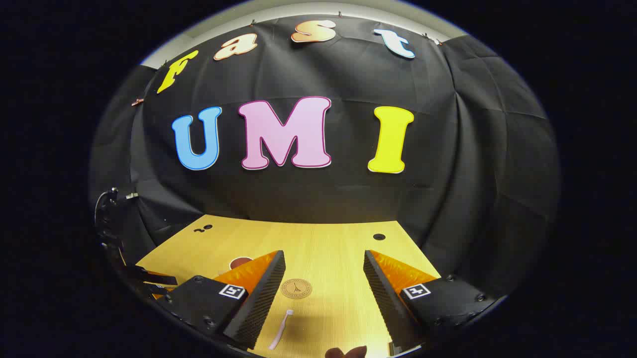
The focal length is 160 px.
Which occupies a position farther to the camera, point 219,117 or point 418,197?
point 418,197

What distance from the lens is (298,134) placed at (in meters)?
0.57

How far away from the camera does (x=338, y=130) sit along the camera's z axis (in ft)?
1.86

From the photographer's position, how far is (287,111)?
0.54m

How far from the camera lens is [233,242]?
55.8 centimetres

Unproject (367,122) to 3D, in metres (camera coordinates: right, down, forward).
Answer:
(0.181, -0.265, 0.553)

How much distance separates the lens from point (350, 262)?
45.4 centimetres

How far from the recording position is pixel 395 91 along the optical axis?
489 millimetres

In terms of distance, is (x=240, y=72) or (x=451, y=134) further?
(x=451, y=134)

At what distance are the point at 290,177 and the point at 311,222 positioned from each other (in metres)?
0.26

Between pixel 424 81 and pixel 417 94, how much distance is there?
100 mm

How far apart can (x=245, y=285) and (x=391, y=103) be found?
2.311ft

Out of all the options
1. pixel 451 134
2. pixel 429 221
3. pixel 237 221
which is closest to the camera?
pixel 451 134

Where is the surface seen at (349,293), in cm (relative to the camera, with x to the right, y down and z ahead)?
(7.7, 32.5, 31.9)

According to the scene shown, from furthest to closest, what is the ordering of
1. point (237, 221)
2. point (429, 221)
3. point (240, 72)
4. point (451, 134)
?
point (237, 221) → point (429, 221) → point (451, 134) → point (240, 72)

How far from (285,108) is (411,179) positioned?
24.41 inches

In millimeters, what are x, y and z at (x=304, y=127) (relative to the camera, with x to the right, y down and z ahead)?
(-55, -239, 564)

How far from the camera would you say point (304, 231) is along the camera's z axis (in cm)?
67.2

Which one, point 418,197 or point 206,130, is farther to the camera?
point 418,197

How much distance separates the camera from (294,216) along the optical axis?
0.72 m

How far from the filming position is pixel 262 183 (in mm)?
651

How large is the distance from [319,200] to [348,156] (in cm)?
24.0

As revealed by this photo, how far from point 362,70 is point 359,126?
275 millimetres
